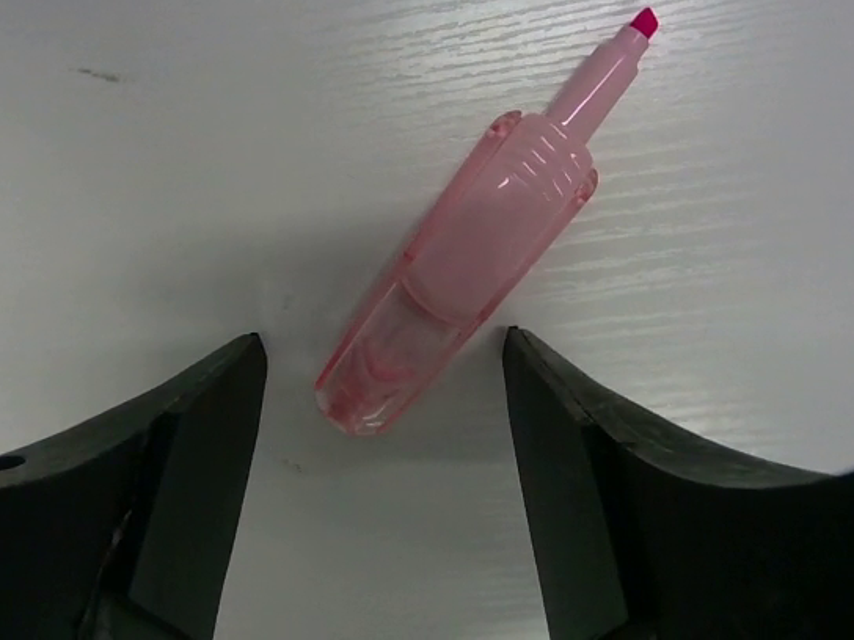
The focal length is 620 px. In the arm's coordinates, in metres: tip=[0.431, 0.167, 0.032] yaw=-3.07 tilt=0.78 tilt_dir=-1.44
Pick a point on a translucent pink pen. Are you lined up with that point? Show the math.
Translucent pink pen: pixel (463, 278)
Going straight down, the gripper lands at: (383, 348)
Error right in the image ≈ 0.019 m
Error up in the image ≈ 0.018 m
Image right, in the arm's axes = (cos(yaw), sin(yaw)) = (cos(-3.07), sin(-3.07)) = (-0.997, -0.072)
Image up, in the arm's axes = (-sin(yaw), cos(yaw)) = (0.072, -0.997)
Move = error right × image right + error up × image up = 0.019 × (-0.997, -0.072) + 0.018 × (0.072, -0.997) = (-0.018, -0.019) m
Goal = tip + move = (0.431, 0.167) + (-0.018, -0.019) = (0.413, 0.148) m
Length of the move = √((-0.018)² + (-0.019)²) = 0.026 m
Lined up (within 0.02 m)? 0.026 ≥ 0.02, so no
